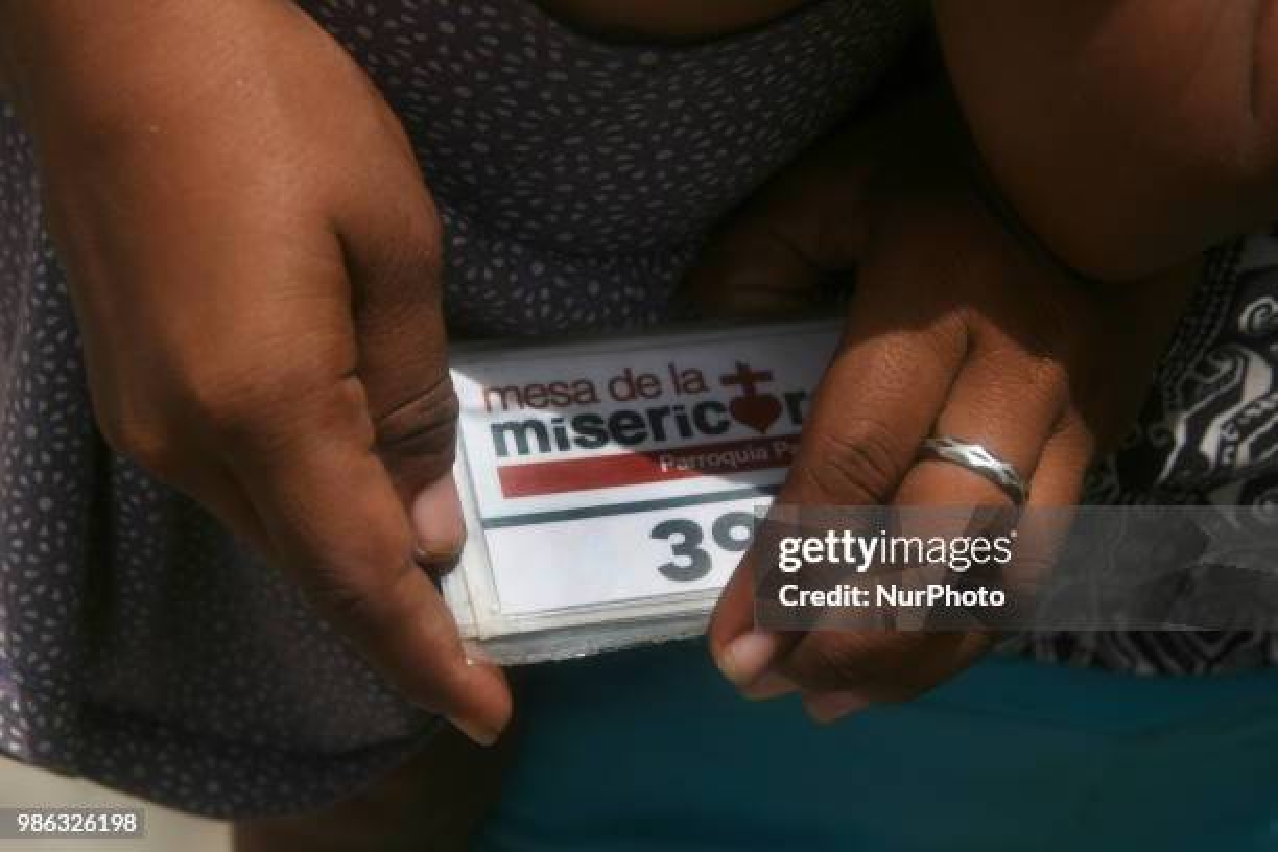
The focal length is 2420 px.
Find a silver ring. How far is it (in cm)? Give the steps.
Position in the image: (978, 464)
Endpoints: (928, 439), (1028, 489)
Span in pixels = √((1028 - 928)² + (489 - 439)²) = 112 px
True span ≈ 1.9 cm
Depth = focal length · true span / span in pixels = 2420 · 1.9 / 112 = 41.1 cm
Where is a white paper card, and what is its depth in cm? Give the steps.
Position in the image: (621, 481)
Endpoints: (454, 610), (825, 322)
Span in pixels = √((825 - 454)² + (610 - 322)²) = 470 px
True span ≈ 8.4 cm
Depth = focal length · true span / span in pixels = 2420 · 8.4 / 470 = 43.3 cm
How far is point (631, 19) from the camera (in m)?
0.40
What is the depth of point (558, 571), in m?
0.42
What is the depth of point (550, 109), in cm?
42.0
